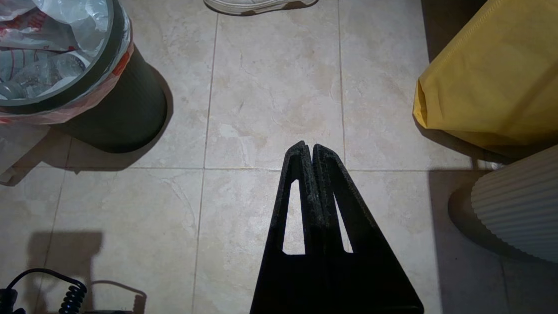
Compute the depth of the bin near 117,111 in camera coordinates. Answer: 568 millimetres
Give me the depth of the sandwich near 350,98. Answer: No sandwich in view, so I can't say.
